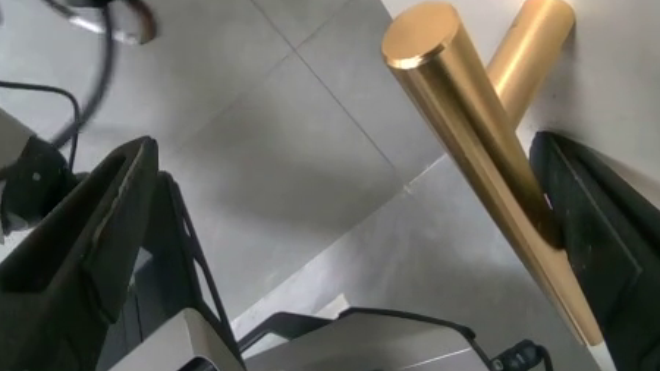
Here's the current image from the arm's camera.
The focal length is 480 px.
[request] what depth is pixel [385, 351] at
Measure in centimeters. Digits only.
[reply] 55.7
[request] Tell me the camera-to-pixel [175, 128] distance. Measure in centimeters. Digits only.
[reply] 70.2
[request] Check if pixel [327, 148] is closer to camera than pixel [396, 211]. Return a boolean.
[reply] True
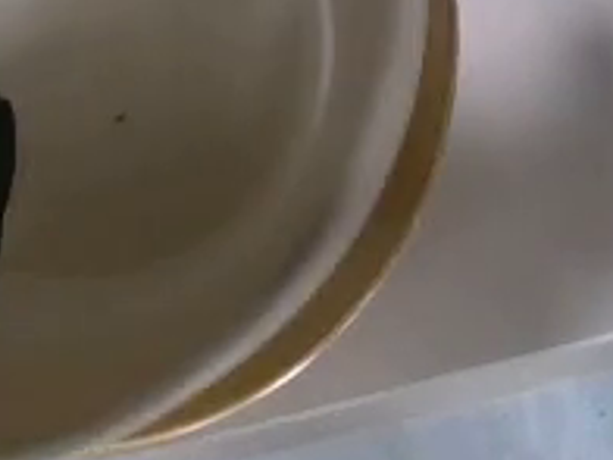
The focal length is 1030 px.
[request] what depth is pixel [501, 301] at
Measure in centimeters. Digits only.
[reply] 18.2
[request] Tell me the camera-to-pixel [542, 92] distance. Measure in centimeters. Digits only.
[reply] 18.0
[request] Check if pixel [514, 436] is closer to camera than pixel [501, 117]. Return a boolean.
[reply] False
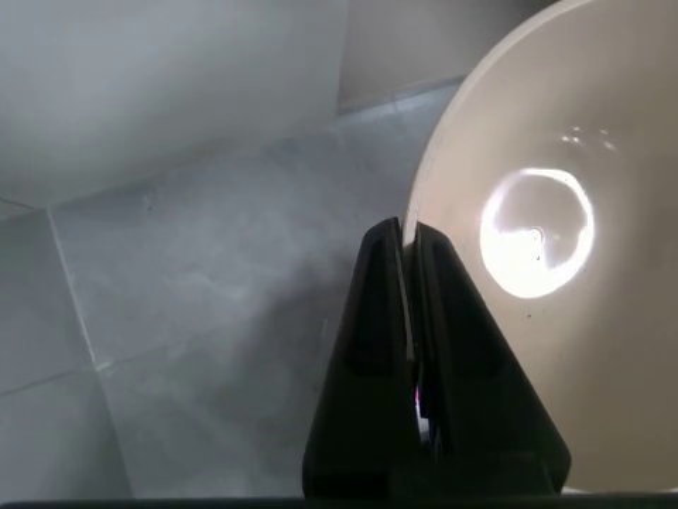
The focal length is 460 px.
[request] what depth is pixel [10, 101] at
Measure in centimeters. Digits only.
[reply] 34.9
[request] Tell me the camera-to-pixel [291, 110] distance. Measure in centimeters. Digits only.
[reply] 53.9
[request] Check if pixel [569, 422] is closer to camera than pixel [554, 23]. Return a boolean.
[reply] False
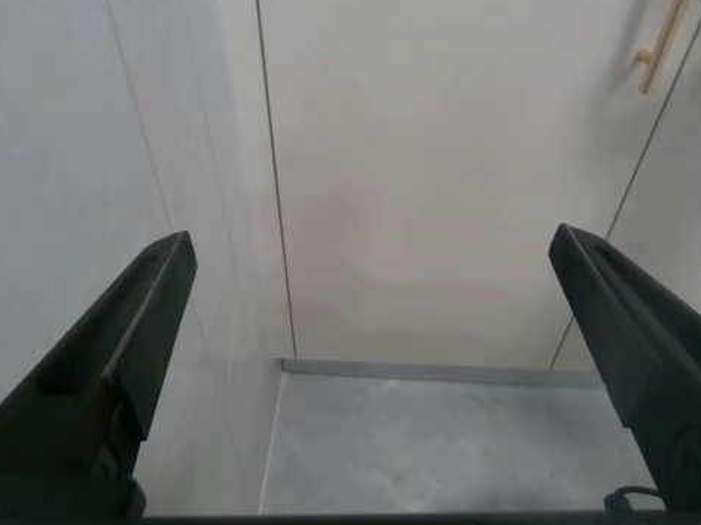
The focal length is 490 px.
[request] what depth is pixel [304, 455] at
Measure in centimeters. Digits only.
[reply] 73.5
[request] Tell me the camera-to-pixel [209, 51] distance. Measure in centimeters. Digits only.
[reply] 46.6
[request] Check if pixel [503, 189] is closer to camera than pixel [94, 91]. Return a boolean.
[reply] False
